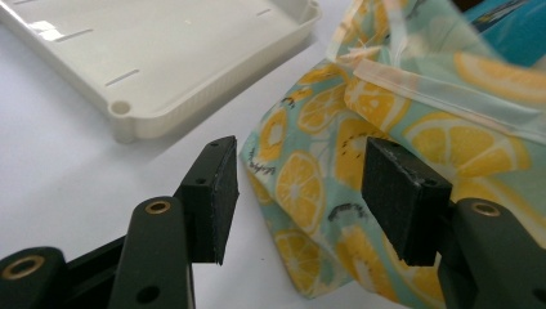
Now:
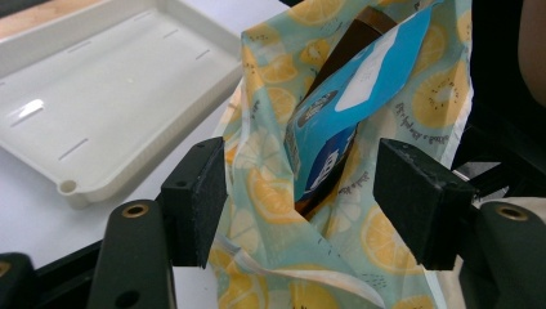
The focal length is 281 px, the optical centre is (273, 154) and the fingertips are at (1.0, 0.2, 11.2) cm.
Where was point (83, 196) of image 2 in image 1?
[134, 125]
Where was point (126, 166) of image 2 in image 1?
[187, 100]
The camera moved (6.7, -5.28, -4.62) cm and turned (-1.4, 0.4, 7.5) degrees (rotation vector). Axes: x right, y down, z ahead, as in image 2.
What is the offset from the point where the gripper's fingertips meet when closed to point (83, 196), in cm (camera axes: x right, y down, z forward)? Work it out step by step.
Same point in image 1: (134, 125)
Lens distortion: small
With the camera's turn undone = (134, 125) rotated by (1.4, -0.4, -7.5) degrees = (128, 137)
Parallax in y = 137 − 196 = -59 px
Pixels from centre = 137 − 154 = -17 px
Depth = (focal length × move down − pixels from centre × move ahead) / parallax = (281 × (-5.28) − (-17) × (-4.62)) / (-59) = (-1483.68 − 78.54) / (-59) = -1562.22 / (-59) = 26.5 cm
Right of the camera ≈ -18.2 cm
Down from the camera ≈ 4.0 cm
Offset = (right, down, depth) − fingertips = (-18.2, 4.0, 26.5) − (1.0, 0.2, 11.2) = (-19.2, 3.8, 15.3) cm
Is that point where the fingertips would close? no
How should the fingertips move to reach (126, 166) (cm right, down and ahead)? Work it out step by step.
Same point in image 1: (187, 100)
Lens distortion: small
With the camera's turn undone = (187, 100) rotated by (1.4, -0.4, -7.5) degrees = (178, 105)
Parallax in y = 105 − 166 = -61 px
Pixels from centre = 105 − 154 = -49 px
Depth = (focal length × move down − pixels from centre × move ahead) / parallax = (281 × (-5.28) − (-49) × (-4.62)) / (-61) = (-1483.68 − 226.38) / (-61) = -1710.06 / (-61) = 28.0 cm
Right of the camera = (x − centre x) × depth / focal length = (126 − 273) × 28.0 / 281 = -14.6 cm
Down from the camera = (y − centre y) × depth / focal length = (166 − 154) × 28.0 / 281 = 1.2 cm
Offset = (right, down, depth) − fingertips = (-14.6, 1.2, 28.0) − (1.0, 0.2, 11.2) = (-15.6, 1.0, 16.8) cm
Is that point where the fingertips would close? no
